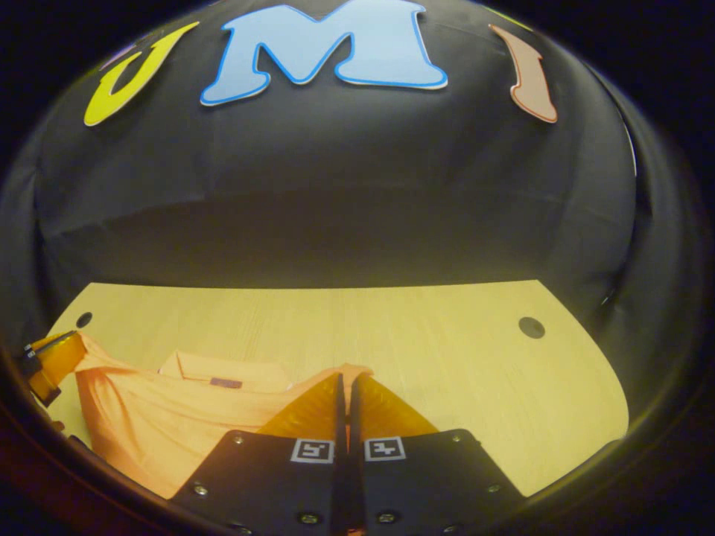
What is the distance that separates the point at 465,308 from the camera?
35.4cm

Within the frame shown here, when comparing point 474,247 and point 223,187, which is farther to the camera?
point 474,247

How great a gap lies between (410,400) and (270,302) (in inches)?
10.13

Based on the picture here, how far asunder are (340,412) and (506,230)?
414 mm

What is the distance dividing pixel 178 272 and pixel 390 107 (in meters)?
0.462

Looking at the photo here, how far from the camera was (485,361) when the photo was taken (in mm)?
257

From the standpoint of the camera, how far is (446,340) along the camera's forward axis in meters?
0.294

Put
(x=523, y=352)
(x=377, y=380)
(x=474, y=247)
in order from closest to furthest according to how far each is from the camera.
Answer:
1. (x=377, y=380)
2. (x=523, y=352)
3. (x=474, y=247)

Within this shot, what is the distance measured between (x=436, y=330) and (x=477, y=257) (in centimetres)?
17.6

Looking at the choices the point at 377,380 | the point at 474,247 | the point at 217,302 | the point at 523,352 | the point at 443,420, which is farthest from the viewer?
the point at 474,247

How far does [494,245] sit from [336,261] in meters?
0.284

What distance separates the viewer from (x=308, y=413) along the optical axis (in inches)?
3.51

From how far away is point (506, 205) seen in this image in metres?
0.336

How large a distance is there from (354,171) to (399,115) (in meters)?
0.114

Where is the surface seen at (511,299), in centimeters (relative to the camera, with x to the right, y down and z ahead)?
(28.8, 6.4, 37.3)

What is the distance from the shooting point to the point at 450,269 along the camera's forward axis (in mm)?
395

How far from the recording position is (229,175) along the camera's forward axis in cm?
27.6

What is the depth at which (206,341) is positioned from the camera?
265 mm

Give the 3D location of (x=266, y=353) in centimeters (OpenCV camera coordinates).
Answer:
(-11.3, 12.1, 26.4)

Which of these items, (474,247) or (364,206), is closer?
(364,206)

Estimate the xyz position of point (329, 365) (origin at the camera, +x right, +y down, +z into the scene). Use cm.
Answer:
(-3.2, 13.0, 25.6)

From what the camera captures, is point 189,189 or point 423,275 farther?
point 423,275

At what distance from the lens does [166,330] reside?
0.266 metres
